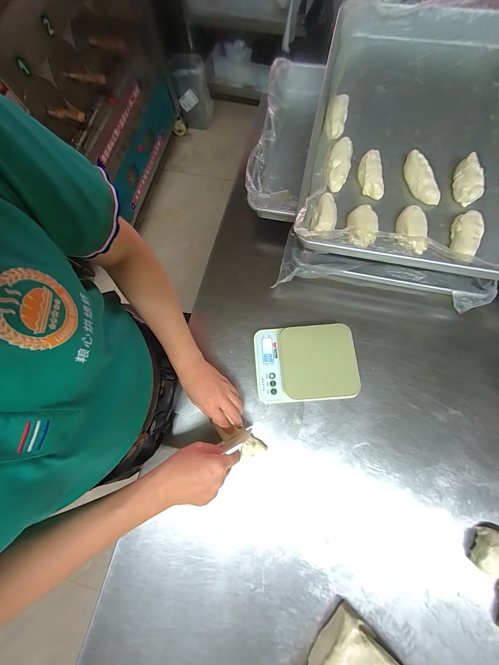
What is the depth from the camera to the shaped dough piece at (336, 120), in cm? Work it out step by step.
Edges: (340, 94), (332, 140)
Real span parallel to the image plane ≈ 9.5 cm
Span in the image = √((340 − 332)² + (140 − 94)²) = 47 px
Focal length ≈ 240 px
Depth = focal length × real span ÷ span in the image = 240 × 9.5 ÷ 47 = 48.5 cm
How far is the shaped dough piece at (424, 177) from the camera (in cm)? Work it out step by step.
Edges: (411, 150), (436, 205)
Real span parallel to the image plane ≈ 11.5 cm
Span in the image = √((436 − 411)² + (205 − 150)²) = 60 px
Depth = focal length × real span ÷ span in the image = 240 × 11.5 ÷ 60 = 46.0 cm
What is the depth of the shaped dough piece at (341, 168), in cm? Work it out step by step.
Edges: (343, 137), (335, 193)
Real span parallel to the image plane ≈ 11.1 cm
Span in the image = √((343 − 335)² + (193 − 137)²) = 57 px
Depth = focal length × real span ÷ span in the image = 240 × 11.1 ÷ 57 = 46.7 cm
